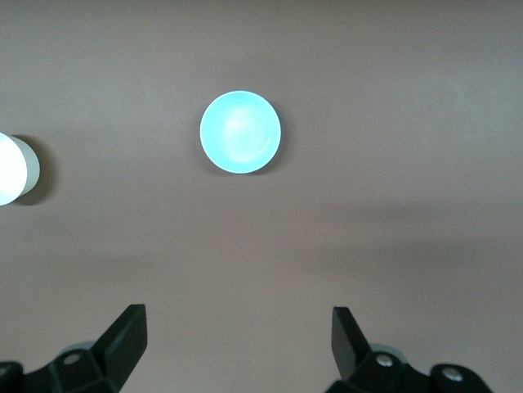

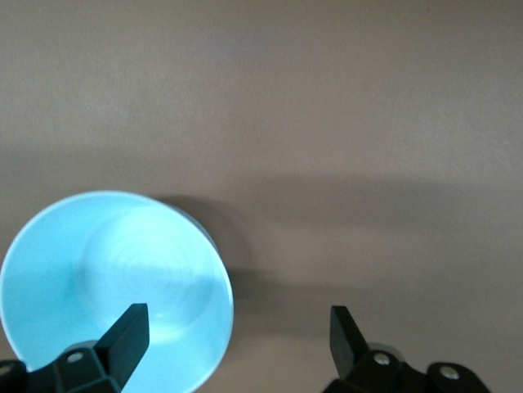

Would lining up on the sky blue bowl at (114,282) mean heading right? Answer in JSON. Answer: {"value": false}
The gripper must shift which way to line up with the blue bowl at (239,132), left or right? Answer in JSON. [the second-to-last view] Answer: {"value": "left"}
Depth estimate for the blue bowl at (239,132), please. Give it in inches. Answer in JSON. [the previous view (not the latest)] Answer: {"value_in": 19.9}
